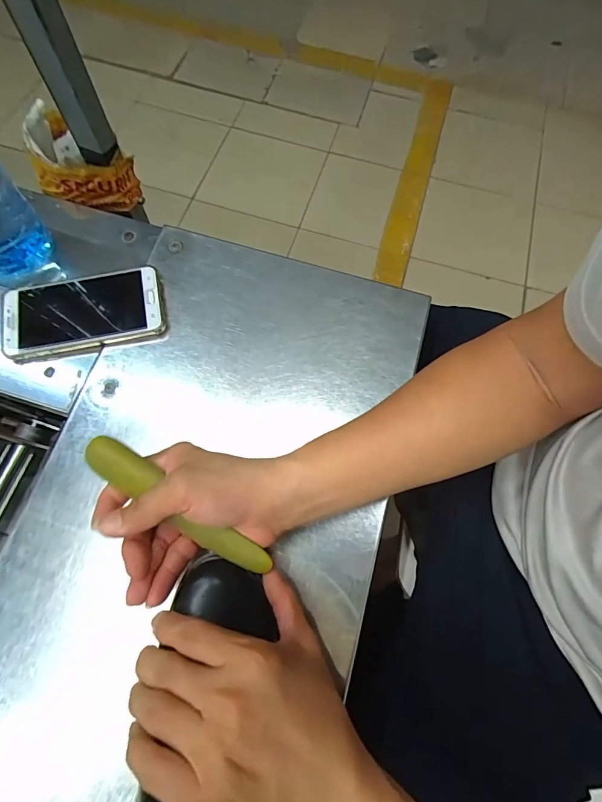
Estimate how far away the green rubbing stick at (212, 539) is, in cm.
29.8
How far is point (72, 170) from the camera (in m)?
0.430
